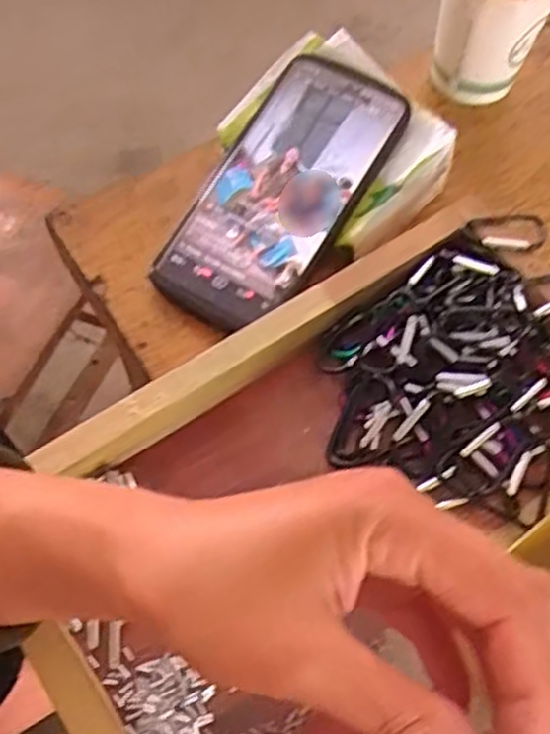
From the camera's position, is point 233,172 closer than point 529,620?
No

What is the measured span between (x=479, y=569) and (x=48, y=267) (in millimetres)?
547

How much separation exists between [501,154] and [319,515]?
355 mm

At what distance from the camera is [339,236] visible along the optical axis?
0.415 metres

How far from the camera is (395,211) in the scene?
428 millimetres

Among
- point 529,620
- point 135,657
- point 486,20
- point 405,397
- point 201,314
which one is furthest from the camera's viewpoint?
point 486,20

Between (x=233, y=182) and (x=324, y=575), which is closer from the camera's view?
(x=324, y=575)

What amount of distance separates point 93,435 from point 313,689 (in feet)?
0.556

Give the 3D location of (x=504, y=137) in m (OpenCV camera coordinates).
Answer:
(0.147, -0.147, 0.500)

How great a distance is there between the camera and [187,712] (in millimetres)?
303

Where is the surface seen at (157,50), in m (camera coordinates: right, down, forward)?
(-0.214, -0.573, 1.413)

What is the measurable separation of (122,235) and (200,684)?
0.250m

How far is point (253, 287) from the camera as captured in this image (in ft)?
1.339

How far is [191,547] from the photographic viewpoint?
8.52 inches

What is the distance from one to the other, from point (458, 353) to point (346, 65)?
19.1cm

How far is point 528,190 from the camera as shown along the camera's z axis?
0.477 metres

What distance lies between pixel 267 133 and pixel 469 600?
1.019 feet

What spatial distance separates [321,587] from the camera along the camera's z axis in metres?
0.208

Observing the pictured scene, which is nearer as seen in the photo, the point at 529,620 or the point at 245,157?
the point at 529,620

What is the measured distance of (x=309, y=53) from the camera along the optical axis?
0.455 meters

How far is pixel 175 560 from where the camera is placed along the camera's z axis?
21.6 centimetres

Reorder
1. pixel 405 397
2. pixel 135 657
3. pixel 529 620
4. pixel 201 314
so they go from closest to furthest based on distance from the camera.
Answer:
pixel 529 620 → pixel 135 657 → pixel 405 397 → pixel 201 314

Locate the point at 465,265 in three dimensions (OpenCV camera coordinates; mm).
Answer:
(96, -51, 391)
